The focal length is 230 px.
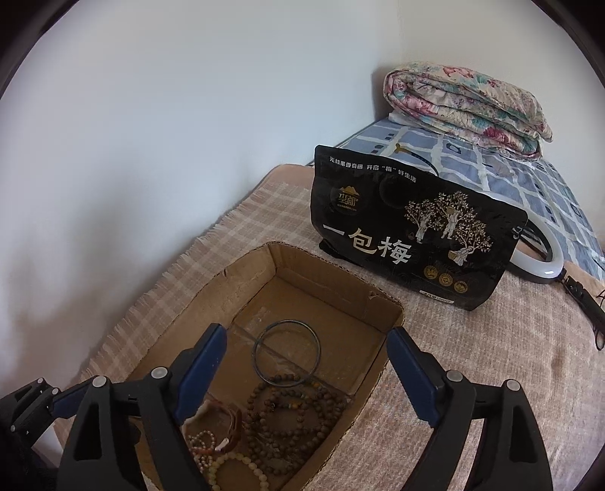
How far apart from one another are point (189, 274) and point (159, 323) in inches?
3.46

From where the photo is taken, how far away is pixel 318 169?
251mm

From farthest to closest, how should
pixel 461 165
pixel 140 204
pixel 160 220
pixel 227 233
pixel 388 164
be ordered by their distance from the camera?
pixel 461 165 > pixel 227 233 > pixel 160 220 > pixel 140 204 > pixel 388 164

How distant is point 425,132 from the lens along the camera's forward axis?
0.717 meters

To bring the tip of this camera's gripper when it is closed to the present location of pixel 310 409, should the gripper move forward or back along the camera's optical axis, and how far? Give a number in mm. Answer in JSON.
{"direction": "forward", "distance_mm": 53}

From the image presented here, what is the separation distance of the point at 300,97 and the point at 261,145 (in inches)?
6.84

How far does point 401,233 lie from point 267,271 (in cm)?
16.1

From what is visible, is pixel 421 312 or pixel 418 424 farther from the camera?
pixel 421 312

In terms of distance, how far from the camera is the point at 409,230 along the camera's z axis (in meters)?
0.228

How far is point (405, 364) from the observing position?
0.282 feet

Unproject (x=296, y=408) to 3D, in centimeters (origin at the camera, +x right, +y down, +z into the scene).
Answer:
(-0.7, 13.3, 18.3)

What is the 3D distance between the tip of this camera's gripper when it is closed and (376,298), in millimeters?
96

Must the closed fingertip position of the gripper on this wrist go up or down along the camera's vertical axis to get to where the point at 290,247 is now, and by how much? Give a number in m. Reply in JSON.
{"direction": "up", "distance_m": 0.052}

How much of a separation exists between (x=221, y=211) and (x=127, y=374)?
12.59 inches

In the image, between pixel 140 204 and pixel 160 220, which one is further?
pixel 160 220

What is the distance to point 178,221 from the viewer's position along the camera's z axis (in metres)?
0.337

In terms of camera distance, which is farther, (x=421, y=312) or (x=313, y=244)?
(x=313, y=244)

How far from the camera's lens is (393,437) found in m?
0.160

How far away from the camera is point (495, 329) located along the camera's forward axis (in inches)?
8.17

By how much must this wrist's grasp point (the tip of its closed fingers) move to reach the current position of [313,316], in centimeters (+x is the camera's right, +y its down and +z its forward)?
(0.9, 2.3, 12.1)

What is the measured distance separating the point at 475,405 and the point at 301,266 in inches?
8.38

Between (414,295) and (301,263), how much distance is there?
14.4 cm

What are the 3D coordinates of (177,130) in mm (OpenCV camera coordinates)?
(-188, -196, 266)

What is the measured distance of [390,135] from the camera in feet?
2.307

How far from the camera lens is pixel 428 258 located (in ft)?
0.744

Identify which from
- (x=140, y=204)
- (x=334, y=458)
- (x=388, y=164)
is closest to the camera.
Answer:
(x=334, y=458)

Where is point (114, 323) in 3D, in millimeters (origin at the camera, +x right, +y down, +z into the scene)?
(-307, 98, 274)
